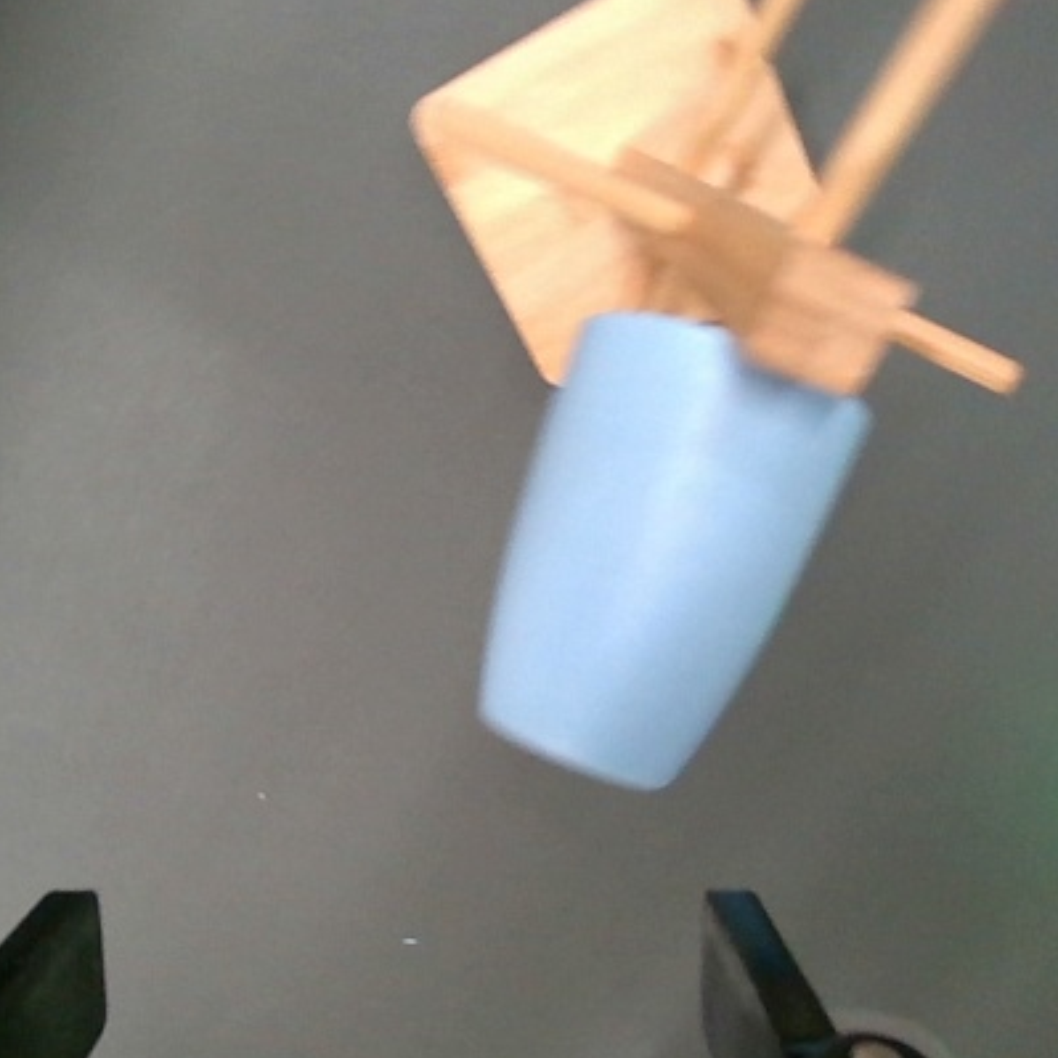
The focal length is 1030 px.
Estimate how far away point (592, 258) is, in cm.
51.1
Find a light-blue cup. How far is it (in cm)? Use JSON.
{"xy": [688, 475], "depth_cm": 23.6}
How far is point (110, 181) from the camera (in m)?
0.521
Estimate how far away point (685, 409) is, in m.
0.237
